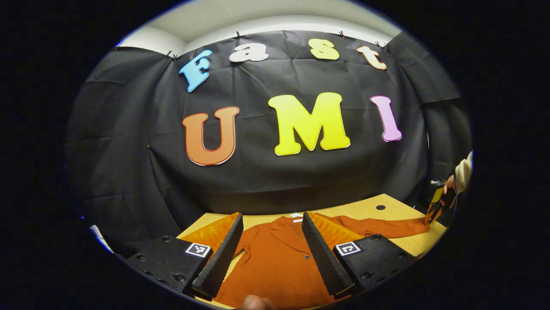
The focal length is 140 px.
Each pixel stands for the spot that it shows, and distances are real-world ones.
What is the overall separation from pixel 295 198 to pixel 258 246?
31.4cm

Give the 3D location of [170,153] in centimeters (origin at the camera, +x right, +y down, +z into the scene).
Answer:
(-57.5, -2.8, 59.7)

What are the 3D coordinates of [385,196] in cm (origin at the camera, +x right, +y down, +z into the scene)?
(63.9, 25.7, 57.7)

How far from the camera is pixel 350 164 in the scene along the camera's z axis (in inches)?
22.81

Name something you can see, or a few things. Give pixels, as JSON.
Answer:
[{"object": "desk", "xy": [389, 205]}, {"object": "rust-orange garment", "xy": [275, 262]}]

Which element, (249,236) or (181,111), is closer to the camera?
(249,236)

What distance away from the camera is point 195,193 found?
2.112 feet

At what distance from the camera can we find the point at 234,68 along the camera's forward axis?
0.598 m

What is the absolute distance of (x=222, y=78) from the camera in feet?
1.981

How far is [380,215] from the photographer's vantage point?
0.428m

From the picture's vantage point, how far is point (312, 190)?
0.610m

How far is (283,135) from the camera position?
0.579m

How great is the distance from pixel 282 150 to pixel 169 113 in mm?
706

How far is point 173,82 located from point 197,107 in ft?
1.257

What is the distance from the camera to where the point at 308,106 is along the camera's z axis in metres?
0.570

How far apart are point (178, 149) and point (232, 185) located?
1.239 feet
